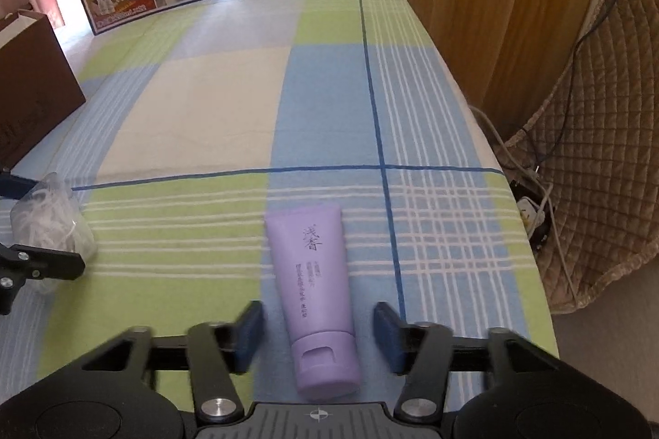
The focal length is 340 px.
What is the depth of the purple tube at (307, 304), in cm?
14.0
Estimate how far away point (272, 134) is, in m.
0.242
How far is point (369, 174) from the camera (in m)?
0.219
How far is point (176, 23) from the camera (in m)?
0.372
